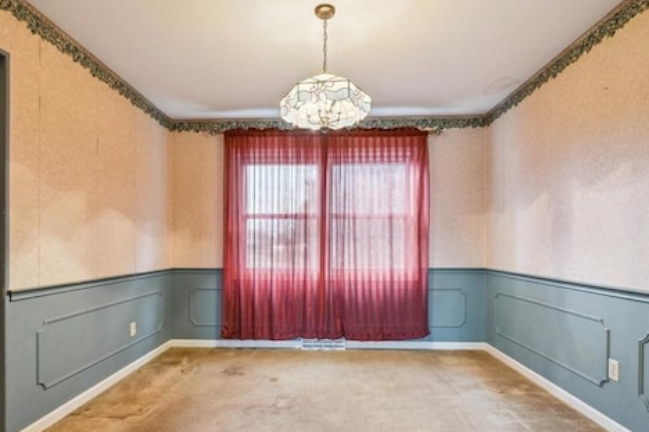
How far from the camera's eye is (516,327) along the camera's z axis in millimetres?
3857

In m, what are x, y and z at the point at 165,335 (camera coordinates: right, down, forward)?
(-1.85, 1.40, 4.46)

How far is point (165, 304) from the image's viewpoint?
448 centimetres

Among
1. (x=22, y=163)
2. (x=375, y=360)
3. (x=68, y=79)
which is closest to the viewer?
(x=22, y=163)

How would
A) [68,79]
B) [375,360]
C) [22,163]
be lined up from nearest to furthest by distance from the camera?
[22,163] < [68,79] < [375,360]

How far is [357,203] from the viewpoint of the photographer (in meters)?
4.57

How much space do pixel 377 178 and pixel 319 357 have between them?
2.10 meters

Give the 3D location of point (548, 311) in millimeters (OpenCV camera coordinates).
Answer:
(1859, 807, 3307)

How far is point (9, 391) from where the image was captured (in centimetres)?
218

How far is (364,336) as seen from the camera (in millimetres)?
4495

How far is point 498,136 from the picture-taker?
4376mm

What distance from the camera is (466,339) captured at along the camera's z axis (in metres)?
4.58

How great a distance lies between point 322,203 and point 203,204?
145cm

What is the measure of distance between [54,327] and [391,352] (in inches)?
129

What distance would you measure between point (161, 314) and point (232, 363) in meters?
1.07

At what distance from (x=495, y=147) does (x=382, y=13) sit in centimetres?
242

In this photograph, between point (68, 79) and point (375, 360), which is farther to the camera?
point (375, 360)

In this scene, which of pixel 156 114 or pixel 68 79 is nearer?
pixel 68 79

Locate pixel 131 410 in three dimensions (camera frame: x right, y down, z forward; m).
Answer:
(-1.42, 1.43, 2.76)

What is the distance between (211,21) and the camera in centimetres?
269

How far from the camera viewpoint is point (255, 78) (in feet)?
11.8

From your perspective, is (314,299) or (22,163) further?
(314,299)

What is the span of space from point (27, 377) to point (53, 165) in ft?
4.49
